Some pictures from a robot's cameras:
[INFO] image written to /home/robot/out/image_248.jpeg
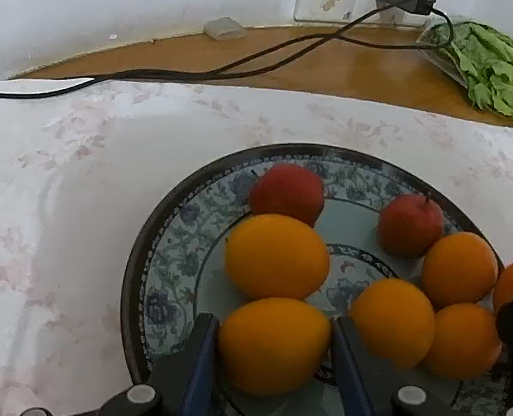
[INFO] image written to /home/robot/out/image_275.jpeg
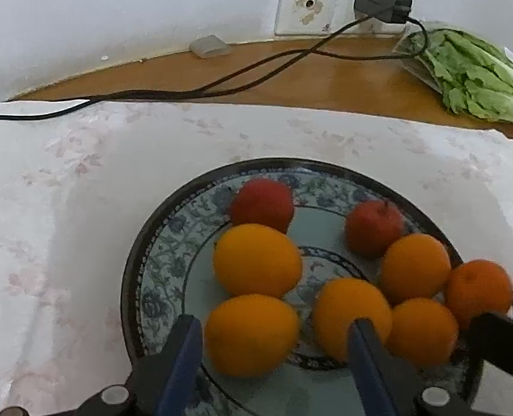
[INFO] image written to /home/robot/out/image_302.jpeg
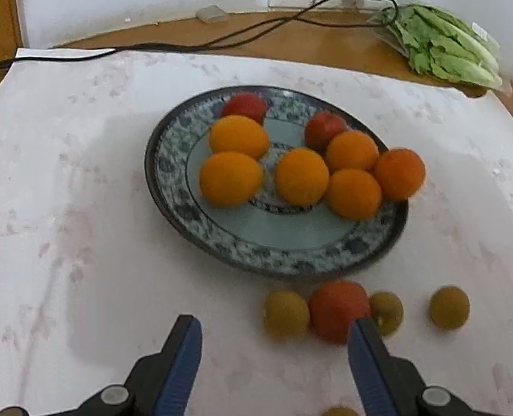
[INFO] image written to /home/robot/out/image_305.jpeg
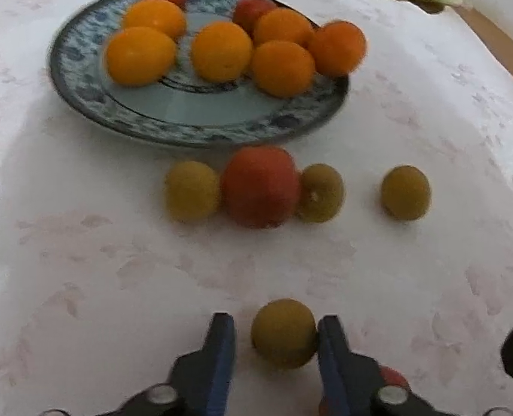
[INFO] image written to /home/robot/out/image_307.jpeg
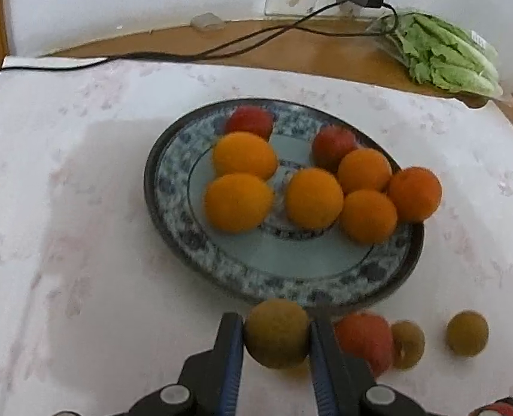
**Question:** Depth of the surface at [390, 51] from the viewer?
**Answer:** Roughly 439 millimetres

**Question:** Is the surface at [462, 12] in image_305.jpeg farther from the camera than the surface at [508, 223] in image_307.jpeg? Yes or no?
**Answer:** Yes

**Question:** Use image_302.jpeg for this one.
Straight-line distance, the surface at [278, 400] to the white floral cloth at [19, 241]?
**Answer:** Roughly 170 millimetres

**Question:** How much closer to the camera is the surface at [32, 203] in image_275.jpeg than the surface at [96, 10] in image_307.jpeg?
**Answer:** 144 millimetres

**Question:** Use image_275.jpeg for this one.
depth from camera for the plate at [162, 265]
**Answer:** Roughly 164 millimetres

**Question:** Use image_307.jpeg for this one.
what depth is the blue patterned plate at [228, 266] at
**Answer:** Roughly 184 millimetres

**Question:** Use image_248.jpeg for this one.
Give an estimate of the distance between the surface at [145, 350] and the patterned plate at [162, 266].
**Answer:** Roughly 36 millimetres

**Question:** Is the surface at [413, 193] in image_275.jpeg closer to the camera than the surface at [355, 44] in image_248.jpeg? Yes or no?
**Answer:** Yes

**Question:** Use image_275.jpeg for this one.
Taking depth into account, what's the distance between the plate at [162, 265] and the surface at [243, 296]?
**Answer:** Roughly 47 millimetres

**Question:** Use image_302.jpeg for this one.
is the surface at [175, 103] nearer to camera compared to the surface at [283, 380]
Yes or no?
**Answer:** No

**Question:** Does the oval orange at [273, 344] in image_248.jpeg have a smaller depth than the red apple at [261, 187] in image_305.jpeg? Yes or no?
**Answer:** Yes

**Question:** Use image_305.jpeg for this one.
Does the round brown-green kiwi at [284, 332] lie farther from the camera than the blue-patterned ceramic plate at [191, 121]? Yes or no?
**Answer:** No

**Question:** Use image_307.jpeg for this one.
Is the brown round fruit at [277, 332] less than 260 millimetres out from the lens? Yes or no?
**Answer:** Yes

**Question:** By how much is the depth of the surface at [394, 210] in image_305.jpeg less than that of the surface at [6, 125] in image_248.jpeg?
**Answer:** 30 millimetres

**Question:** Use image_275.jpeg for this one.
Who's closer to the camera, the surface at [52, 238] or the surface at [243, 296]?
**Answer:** The surface at [243, 296]

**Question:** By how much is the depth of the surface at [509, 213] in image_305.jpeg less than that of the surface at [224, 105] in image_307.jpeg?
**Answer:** 56 millimetres

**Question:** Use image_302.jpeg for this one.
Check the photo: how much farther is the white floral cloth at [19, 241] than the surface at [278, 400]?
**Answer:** Roughly 27 millimetres

